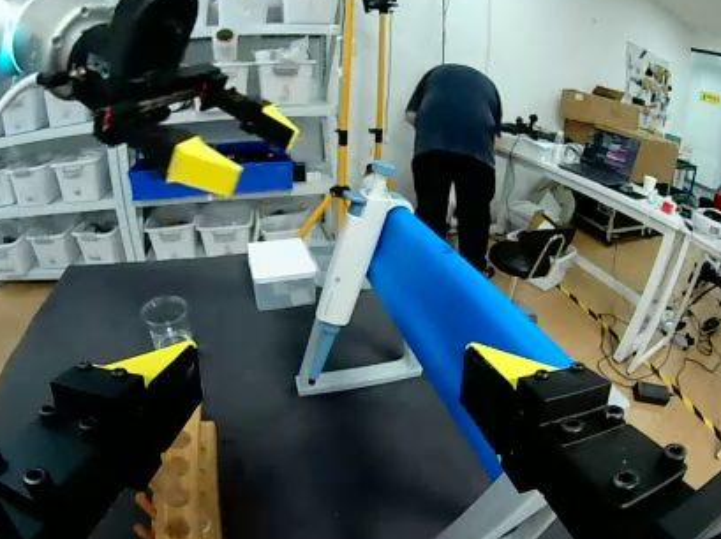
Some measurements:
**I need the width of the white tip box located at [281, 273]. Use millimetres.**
107 mm

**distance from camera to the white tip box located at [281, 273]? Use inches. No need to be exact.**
23 in

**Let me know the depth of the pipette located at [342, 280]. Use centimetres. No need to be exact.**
30 cm

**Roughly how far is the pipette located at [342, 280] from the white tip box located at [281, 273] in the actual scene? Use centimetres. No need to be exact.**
30 cm

